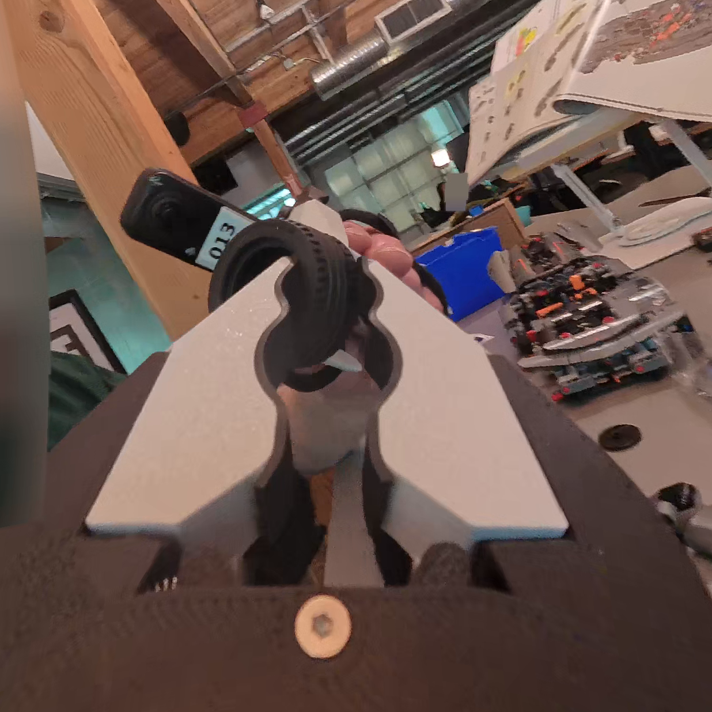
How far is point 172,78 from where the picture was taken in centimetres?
434.0

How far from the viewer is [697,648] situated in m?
0.058

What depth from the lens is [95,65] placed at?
802 millimetres

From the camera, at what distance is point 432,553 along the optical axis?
0.064 metres

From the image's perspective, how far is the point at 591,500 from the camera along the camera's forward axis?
7.2cm

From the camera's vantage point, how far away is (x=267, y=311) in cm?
10.3

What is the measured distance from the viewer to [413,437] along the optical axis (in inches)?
3.11

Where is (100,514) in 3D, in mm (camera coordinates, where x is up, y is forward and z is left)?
(-21, 65, 36)

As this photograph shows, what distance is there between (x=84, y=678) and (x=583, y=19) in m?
0.781

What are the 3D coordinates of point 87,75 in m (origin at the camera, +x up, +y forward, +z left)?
(0.546, 0.806, 0.524)

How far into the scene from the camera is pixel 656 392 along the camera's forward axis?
1.075ft

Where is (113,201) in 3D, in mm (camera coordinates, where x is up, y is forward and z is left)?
(315, 868, 493)

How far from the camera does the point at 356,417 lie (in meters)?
0.443
